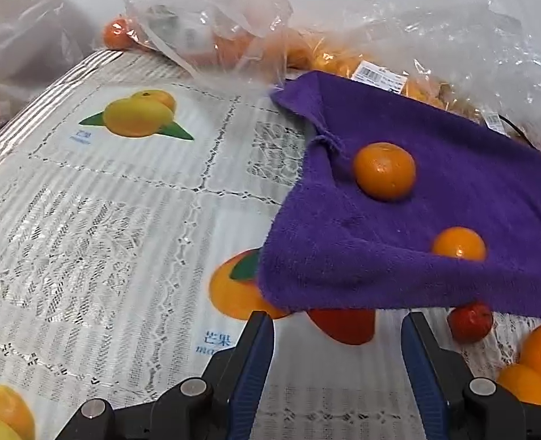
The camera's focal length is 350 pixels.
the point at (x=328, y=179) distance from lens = 0.17 m
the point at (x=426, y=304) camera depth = 0.16 m
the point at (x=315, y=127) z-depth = 0.21 m
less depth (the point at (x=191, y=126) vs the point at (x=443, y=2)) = the point at (x=191, y=126)
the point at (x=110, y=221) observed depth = 0.17 m
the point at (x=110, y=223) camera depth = 0.17 m
